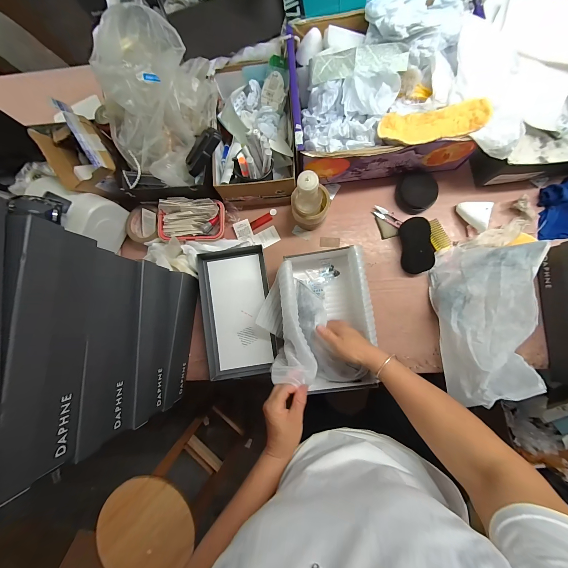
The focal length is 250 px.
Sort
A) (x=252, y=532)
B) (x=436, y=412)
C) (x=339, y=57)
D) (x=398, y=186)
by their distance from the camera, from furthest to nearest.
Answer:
1. (x=398, y=186)
2. (x=339, y=57)
3. (x=436, y=412)
4. (x=252, y=532)

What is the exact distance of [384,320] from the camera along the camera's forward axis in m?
0.61

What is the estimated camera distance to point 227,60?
577 millimetres

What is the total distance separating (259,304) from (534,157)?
29.92 inches

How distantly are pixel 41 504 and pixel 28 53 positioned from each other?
2.20 m

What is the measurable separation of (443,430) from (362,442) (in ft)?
0.39

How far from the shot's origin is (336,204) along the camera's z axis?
63.9cm

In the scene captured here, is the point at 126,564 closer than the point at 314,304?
No

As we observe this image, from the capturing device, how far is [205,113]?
565 millimetres

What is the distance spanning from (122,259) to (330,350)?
42.1 centimetres

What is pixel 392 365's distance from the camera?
41.9cm

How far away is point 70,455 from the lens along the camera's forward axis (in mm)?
325

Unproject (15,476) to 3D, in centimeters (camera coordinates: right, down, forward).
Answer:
(-27.7, 19.9, 25.7)

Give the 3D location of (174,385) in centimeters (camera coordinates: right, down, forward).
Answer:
(-24.8, 23.1, 56.4)

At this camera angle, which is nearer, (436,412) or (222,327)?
(436,412)

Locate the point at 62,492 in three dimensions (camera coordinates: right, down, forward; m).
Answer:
(-1.188, 1.119, 1.333)

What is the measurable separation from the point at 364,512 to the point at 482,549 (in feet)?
0.29

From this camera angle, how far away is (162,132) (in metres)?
0.55

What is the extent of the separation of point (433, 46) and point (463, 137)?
0.607ft

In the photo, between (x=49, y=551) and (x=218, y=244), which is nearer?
(x=218, y=244)

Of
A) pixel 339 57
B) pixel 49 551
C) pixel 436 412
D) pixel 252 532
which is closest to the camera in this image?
pixel 252 532

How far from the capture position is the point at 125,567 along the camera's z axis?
66.2 cm

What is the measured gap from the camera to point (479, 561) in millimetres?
181
